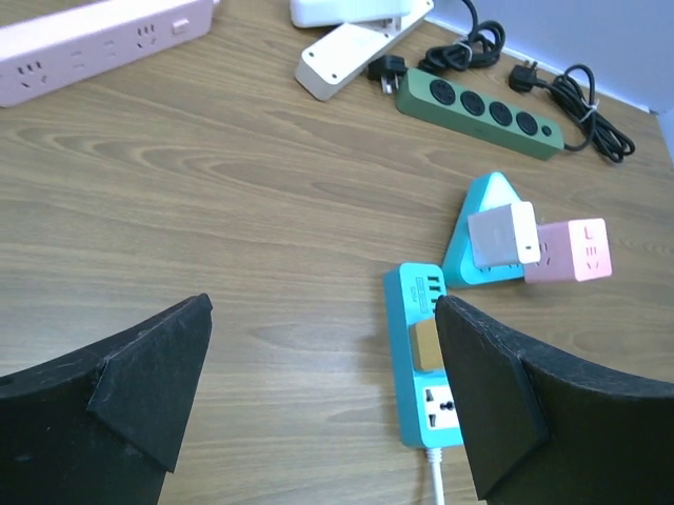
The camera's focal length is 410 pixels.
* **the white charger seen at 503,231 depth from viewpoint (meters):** 0.370
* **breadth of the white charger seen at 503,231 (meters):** 0.061
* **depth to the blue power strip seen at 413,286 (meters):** 0.373
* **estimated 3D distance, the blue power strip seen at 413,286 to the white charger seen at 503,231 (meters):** 0.095
